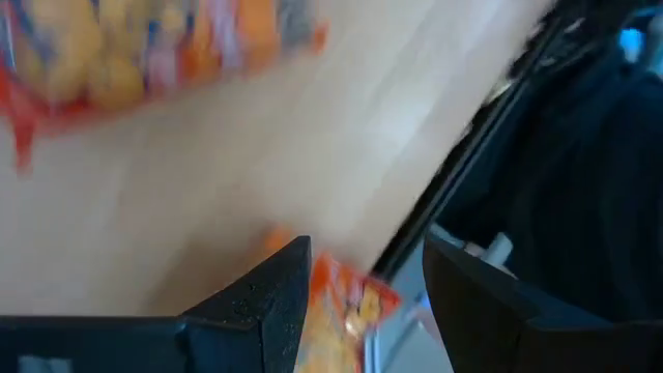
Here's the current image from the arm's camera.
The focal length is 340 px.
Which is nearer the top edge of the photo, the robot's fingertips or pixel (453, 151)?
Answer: pixel (453, 151)
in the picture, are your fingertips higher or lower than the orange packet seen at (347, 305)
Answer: higher
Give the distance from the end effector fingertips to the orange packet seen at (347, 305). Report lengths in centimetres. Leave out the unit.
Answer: 10.5
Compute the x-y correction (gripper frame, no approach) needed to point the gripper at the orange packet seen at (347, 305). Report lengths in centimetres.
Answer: 0.3 to the left / 7.8 down
